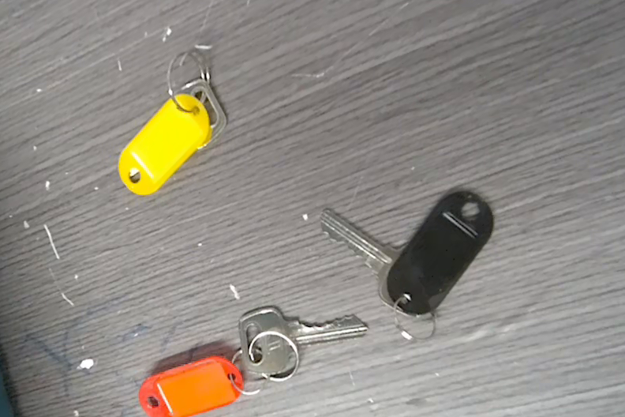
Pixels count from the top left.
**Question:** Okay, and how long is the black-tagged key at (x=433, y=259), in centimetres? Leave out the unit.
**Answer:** 4.9

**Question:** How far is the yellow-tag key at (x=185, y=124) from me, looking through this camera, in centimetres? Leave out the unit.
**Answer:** 22.3

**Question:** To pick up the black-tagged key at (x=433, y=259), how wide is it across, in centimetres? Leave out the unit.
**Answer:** 2.3

